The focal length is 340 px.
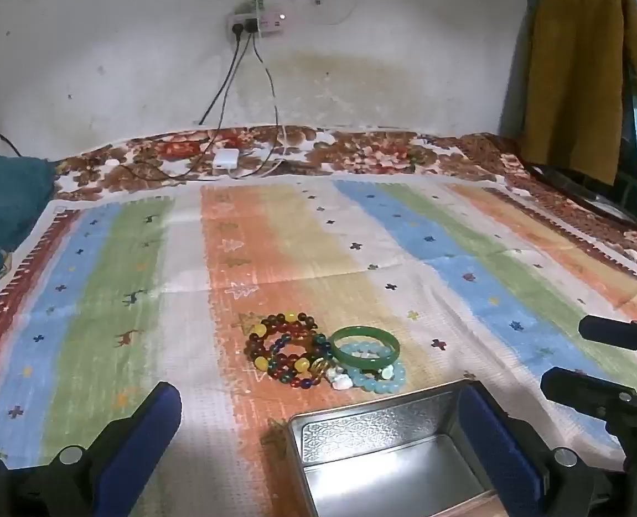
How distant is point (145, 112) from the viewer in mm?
919

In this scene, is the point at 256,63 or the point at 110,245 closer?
the point at 110,245

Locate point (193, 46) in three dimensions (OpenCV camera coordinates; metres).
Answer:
(-0.383, -0.672, 0.860)

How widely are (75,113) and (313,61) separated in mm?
801

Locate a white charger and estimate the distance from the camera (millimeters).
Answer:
(226,158), 918 millimeters

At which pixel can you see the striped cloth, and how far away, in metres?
(148, 280), 0.422 metres

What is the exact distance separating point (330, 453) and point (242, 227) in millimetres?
433

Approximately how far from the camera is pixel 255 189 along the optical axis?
0.740 m

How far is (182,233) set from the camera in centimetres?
54.8

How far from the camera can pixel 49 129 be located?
31.98 inches

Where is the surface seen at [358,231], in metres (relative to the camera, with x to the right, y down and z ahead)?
(0.070, -0.047, 0.594)

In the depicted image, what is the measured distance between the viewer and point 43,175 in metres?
0.683

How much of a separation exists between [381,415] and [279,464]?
3.39 inches

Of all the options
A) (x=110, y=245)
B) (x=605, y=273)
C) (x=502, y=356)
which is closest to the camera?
(x=502, y=356)

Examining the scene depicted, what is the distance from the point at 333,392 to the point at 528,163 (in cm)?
127.3

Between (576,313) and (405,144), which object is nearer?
(576,313)

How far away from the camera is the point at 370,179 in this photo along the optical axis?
0.890 m

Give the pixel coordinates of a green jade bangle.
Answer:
(365,344)

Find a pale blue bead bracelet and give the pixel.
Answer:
(378, 377)

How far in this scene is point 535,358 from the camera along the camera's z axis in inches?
12.88

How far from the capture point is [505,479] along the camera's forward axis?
0.210 ft
